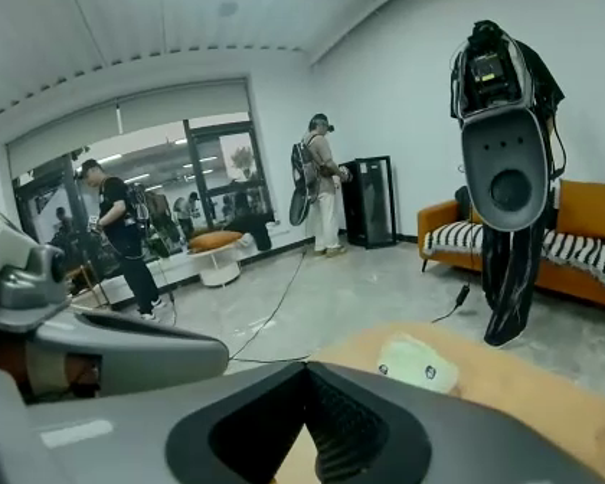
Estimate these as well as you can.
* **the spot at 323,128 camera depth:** 2.2m
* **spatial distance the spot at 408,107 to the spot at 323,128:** 0.9m
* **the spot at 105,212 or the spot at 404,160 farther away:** the spot at 404,160
